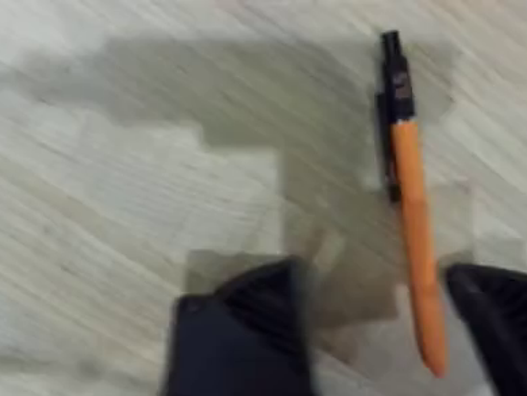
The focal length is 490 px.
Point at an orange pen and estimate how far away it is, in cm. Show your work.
Pixel: (403, 156)
Edges: (385, 32), (431, 371)
Size in the image = sqrt((431 - 385)^2 + (371 - 32)^2) = 342 px
True size: about 14.5 cm
Depth = focal length * true size / size in the image = 490 * 14.5 / 342 = 20.8 cm
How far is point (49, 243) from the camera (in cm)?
19.3
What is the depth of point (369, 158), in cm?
20.3
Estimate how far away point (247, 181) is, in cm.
19.8
